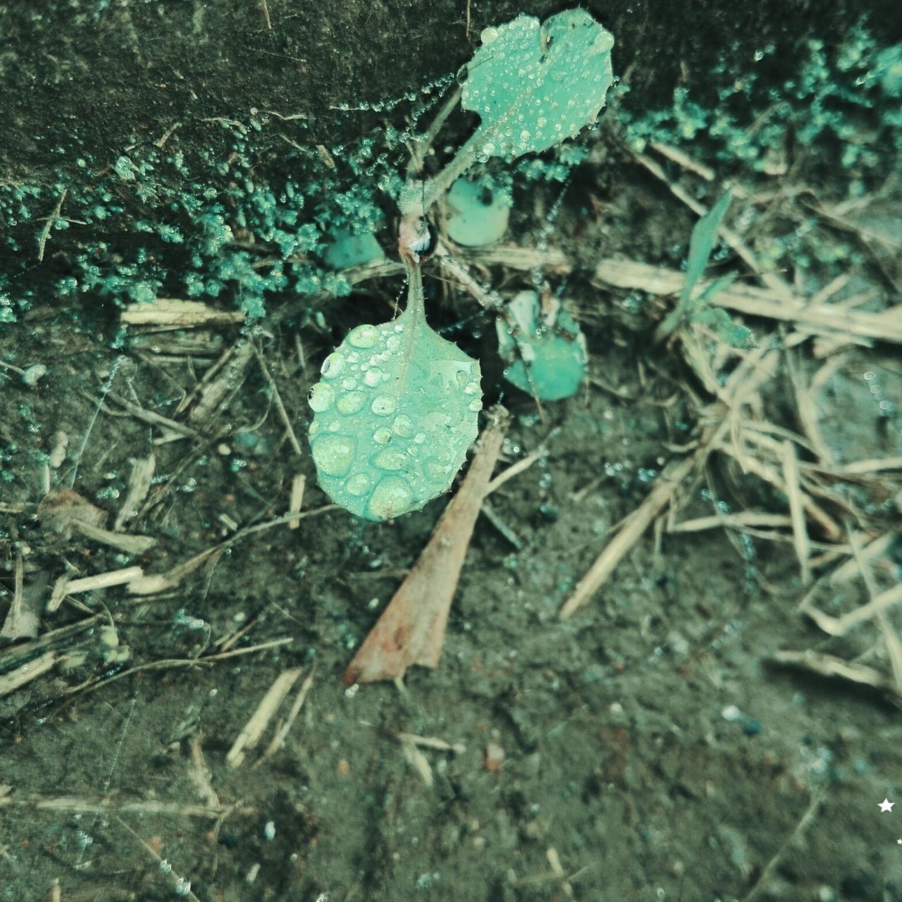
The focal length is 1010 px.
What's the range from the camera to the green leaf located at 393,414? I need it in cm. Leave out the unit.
10.2
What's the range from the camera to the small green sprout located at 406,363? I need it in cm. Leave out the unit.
10.4
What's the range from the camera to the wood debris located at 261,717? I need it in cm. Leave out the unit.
11.0
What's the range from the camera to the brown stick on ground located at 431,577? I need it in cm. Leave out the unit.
11.4
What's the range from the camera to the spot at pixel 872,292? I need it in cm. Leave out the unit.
12.8
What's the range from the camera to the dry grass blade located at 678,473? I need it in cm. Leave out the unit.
12.1
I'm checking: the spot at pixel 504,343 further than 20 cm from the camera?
No.
